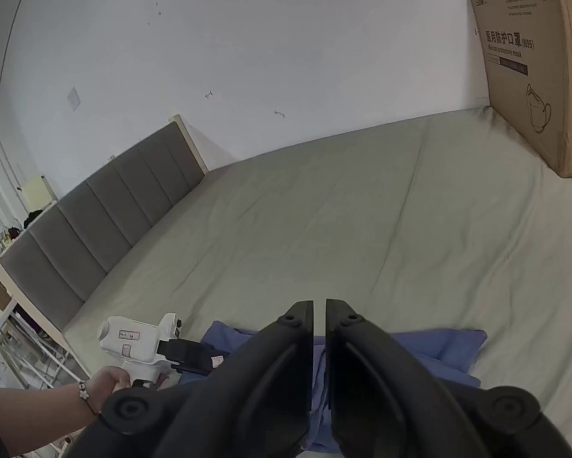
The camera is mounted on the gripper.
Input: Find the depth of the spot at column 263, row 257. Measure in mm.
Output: 598 mm
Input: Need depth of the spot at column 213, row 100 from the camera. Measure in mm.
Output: 1193 mm
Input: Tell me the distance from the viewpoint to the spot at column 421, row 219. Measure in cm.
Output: 47.2 cm
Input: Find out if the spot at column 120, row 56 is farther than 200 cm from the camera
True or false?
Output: False
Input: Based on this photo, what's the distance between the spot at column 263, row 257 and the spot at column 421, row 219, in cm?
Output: 35.5 cm
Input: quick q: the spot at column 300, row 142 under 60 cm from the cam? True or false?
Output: False
